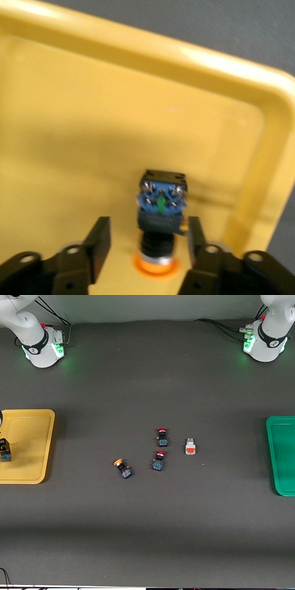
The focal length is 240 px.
The yellow-orange cap at (156, 268) has a depth from the camera of 18.0 cm.
The z-distance from the camera to the tray floor at (71, 135) is 20.1 cm.
The distance from the camera to point (238, 161) is 18.8 cm.
Point (71, 249) has a depth from the camera of 11.7 cm.
